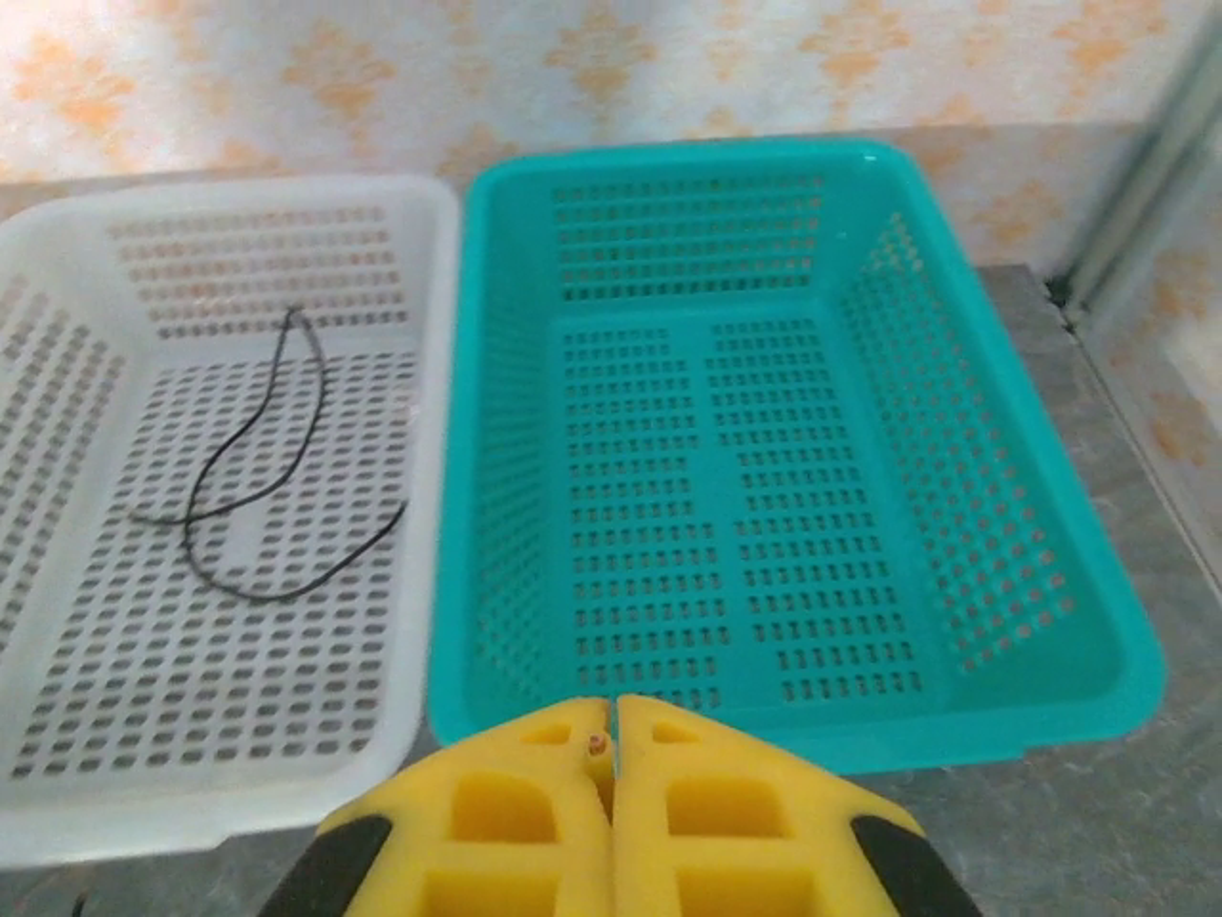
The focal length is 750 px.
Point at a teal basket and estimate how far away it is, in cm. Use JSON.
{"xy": [766, 491], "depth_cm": 42.4}
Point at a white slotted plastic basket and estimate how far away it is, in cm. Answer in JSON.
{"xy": [180, 715], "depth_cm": 35.5}
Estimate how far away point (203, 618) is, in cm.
38.4
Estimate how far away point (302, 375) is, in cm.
47.8
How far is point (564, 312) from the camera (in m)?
0.498
